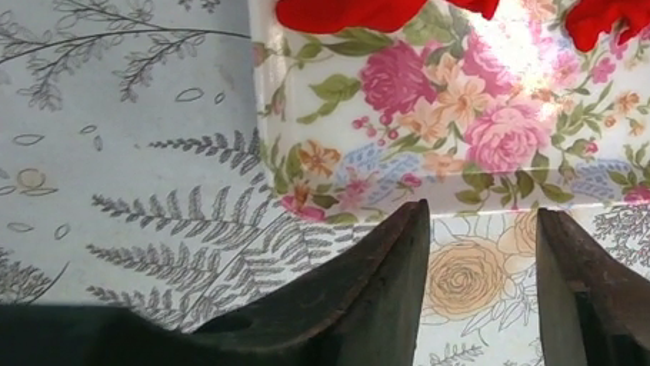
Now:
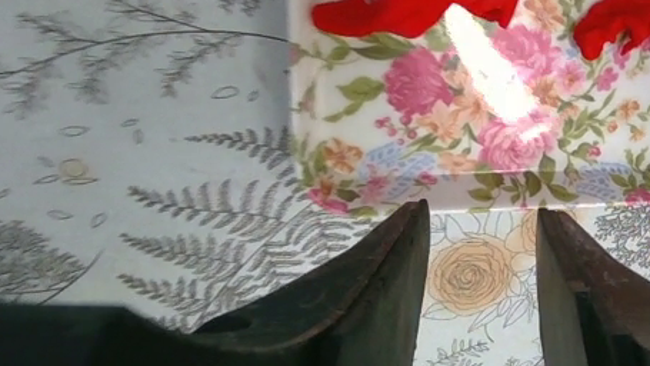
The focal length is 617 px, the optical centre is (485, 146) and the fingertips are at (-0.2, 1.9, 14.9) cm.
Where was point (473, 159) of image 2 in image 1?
[460, 158]
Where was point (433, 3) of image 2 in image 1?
out of view
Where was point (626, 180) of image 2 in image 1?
[625, 178]
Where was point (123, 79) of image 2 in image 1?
[77, 83]
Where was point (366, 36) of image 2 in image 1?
[338, 31]
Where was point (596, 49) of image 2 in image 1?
[590, 39]
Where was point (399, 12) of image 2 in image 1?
[372, 4]
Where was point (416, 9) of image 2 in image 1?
[391, 0]
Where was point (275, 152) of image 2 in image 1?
[246, 156]
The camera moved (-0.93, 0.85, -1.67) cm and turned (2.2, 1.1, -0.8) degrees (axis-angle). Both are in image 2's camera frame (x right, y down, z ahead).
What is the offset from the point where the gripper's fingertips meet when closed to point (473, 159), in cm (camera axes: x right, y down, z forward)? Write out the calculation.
In image 1: (460, 158)
Lens distortion: small
With the camera's turn undone = (460, 158) rotated by (-2.2, -1.1, 0.8) degrees = (448, 181)
Disparity in x = 448 - 473 = -25 px
Pixels from centre = 448 - 485 = -37 px
Depth = (focal length * move right - pixels from centre * move ahead) / disparity = (617 * (-0.93) - (-37) * (-1.67)) / (-25) = (-573.81 - 61.79) / (-25) = -635.6 / (-25) = 25.4 cm
Right of the camera = (x - centre x) * depth / focal length = (473 - 485) * 25.4 / 617 = -0.5 cm
Down from the camera = (y - centre y) * depth / focal length = (159 - 146) * 25.4 / 617 = 0.5 cm
Offset = (right, down, depth) - fingertips = (-0.5, 0.5, 25.4) - (-0.2, 1.9, 14.9) = (-0.3, -1.4, 10.5) cm
Between the fingers? no
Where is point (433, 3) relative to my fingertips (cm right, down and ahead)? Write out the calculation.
In image 1: out of view, so can't triangulate
Estimated depth ≈ 21.2 cm
Right of the camera = (x - centre x) * depth / focal length = (433 - 485) * 21.2 / 617 = -1.8 cm
Down from the camera = (y - centre y) * depth / focal length = (3 - 146) * 21.2 / 617 = -4.9 cm
Offset = (right, down, depth) - fingertips = (-1.8, -4.9, 21.2) - (-0.2, 1.9, 14.9) = (-1.6, -6.8, 6.3) cm
Between the fingers? no
